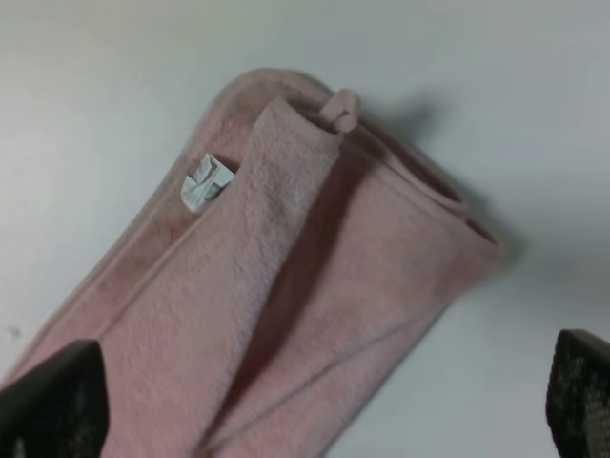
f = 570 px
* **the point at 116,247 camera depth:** 12.1 inches.
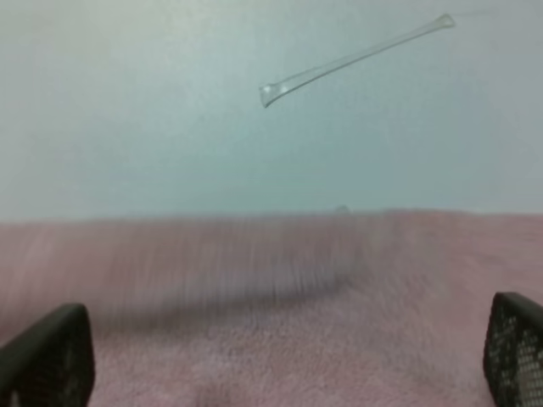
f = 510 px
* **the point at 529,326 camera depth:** 4.0 inches.
